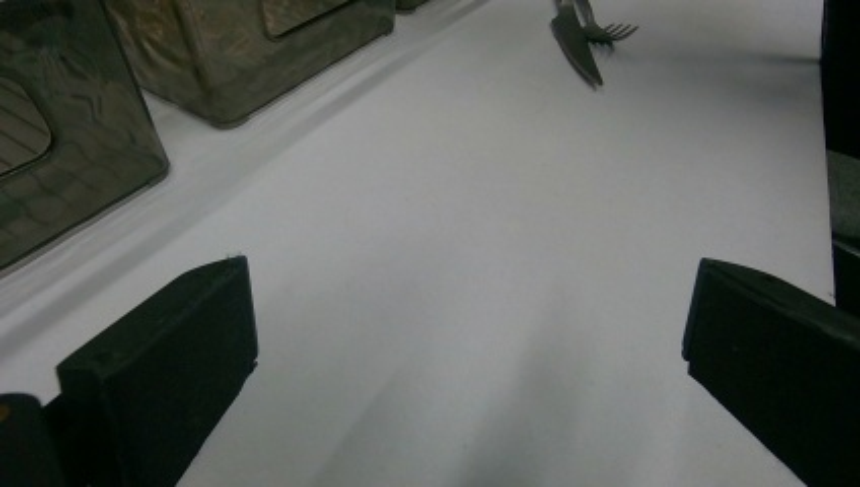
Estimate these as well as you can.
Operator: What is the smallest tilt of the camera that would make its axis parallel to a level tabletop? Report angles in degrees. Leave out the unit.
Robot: 49
